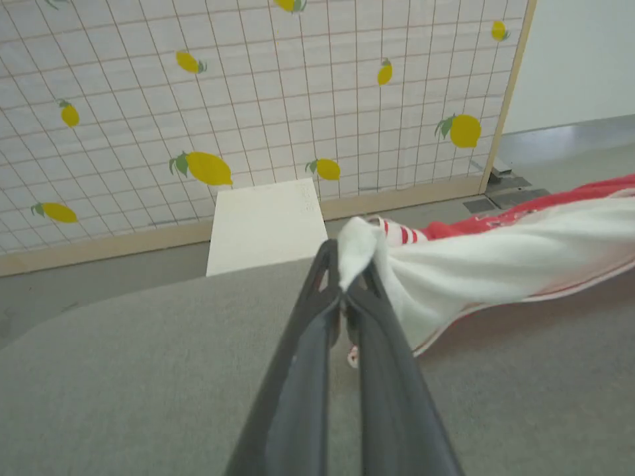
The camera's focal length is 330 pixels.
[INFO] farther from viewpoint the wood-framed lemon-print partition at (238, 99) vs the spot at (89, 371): The wood-framed lemon-print partition at (238, 99).
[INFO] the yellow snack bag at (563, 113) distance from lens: Not in this picture.
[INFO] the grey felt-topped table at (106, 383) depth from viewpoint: 0.209 m.
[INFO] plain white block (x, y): (266, 224)
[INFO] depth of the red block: Can't see any red block.
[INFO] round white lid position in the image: Not found.
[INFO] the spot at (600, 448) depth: 0.144 m.
